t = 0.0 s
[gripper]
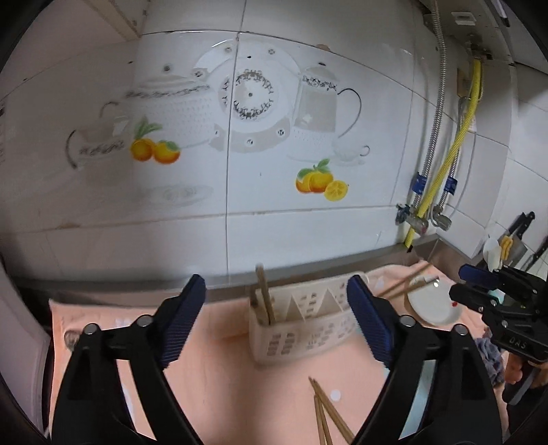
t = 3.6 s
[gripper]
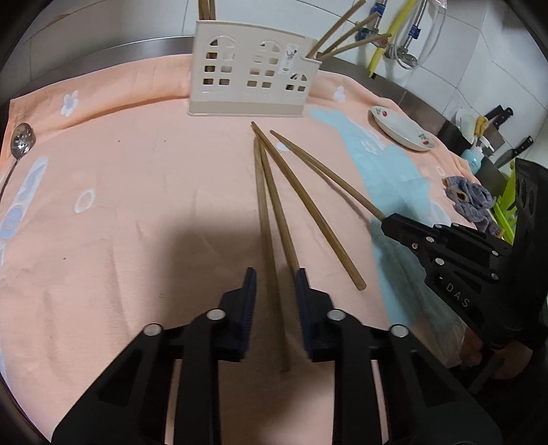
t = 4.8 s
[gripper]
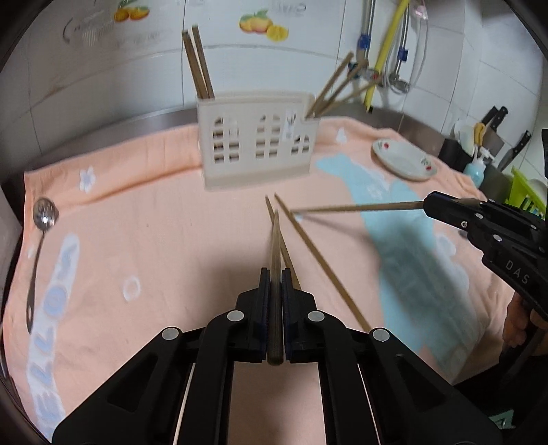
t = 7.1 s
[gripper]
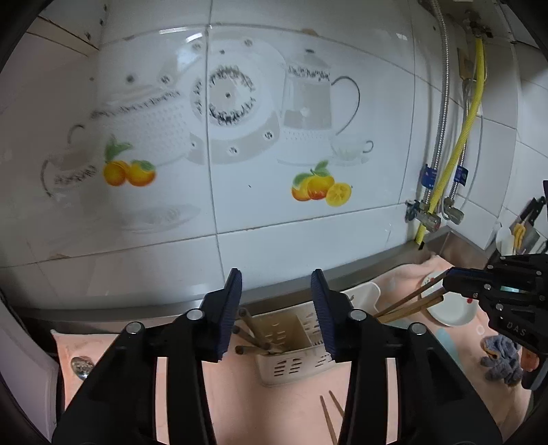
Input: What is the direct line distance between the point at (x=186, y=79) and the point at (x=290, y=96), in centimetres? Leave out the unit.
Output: 11.4
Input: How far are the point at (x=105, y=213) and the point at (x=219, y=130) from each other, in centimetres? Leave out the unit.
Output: 16.5
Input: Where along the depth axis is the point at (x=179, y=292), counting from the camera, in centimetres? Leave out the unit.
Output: 27.5
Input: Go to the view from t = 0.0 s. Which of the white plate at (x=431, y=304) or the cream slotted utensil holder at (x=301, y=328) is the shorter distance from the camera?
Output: cream slotted utensil holder
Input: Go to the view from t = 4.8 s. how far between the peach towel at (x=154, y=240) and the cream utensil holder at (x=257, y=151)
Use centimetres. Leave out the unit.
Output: 19.0
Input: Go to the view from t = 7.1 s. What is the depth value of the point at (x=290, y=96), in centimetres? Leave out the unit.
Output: 20.6
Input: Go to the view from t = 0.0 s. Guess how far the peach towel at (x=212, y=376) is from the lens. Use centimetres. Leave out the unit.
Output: 26.1
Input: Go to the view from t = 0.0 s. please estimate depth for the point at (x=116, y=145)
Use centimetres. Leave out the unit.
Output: 18.9
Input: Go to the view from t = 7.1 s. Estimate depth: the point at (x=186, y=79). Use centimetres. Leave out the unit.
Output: 16.1
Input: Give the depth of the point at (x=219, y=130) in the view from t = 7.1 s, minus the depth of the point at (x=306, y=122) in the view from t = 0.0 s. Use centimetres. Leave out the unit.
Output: -6.1
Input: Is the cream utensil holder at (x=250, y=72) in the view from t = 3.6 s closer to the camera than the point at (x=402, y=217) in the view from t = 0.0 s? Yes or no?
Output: Yes.
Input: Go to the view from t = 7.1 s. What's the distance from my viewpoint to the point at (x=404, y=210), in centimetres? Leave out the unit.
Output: 37.4
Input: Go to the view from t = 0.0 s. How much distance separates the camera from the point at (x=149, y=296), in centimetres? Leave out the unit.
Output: 27.2
